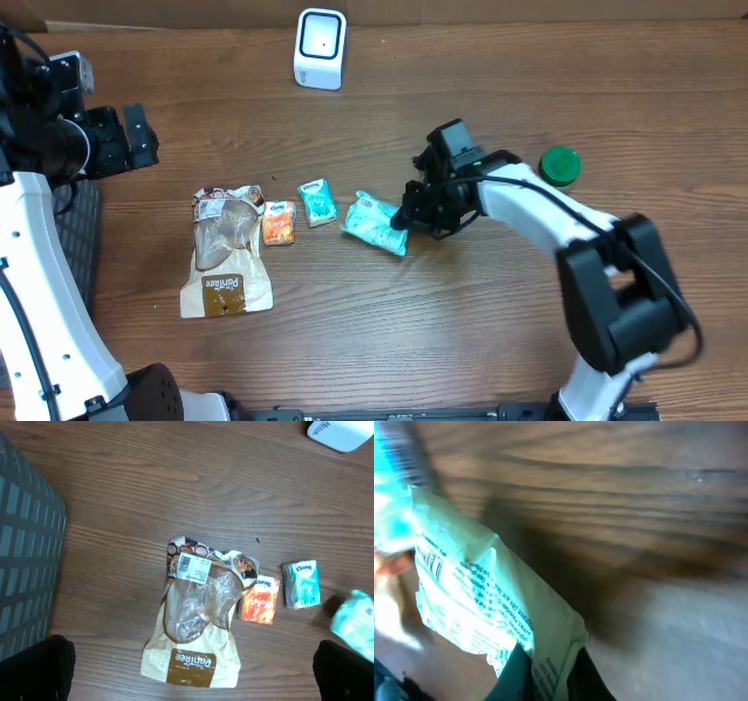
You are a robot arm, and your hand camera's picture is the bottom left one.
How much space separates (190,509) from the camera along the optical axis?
40.8 centimetres

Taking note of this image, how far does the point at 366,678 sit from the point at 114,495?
394 mm

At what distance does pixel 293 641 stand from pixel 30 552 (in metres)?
0.403

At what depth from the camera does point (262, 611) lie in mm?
387

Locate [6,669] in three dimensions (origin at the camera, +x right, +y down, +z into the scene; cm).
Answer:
(-4.8, 2.9, 6.7)

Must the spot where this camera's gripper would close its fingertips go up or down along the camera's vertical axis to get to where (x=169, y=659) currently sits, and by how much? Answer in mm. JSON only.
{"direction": "down", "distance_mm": 112}

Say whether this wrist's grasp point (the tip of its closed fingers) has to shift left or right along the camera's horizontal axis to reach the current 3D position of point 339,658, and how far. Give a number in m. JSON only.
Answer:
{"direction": "right", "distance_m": 0.048}

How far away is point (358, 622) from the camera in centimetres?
36.4

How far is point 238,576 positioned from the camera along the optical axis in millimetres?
381

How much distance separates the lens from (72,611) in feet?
1.290

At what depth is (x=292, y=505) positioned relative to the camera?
1.384ft

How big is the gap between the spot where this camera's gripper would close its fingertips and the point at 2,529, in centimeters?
20.1

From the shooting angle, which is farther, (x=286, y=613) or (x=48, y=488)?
(x=286, y=613)

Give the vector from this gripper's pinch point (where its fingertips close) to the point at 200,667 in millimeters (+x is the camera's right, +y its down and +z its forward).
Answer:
(19, 124, 279)

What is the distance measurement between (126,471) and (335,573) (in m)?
0.388

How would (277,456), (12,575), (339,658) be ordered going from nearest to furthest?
(339,658) < (12,575) < (277,456)

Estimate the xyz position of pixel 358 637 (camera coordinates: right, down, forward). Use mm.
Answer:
(253, 113, 364)

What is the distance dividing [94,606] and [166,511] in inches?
7.37

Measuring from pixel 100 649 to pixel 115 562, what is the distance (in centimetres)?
13.8

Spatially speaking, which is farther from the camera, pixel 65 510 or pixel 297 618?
pixel 297 618

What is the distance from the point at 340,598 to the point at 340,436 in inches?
10.35

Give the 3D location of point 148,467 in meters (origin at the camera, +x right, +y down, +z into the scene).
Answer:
(-0.061, -0.150, 0.405)

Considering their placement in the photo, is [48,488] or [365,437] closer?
[48,488]

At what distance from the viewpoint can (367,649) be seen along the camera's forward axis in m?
0.361

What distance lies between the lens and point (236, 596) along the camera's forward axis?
1.259 feet

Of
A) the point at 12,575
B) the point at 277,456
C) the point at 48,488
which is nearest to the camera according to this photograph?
the point at 12,575

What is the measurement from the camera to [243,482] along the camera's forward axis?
0.416m
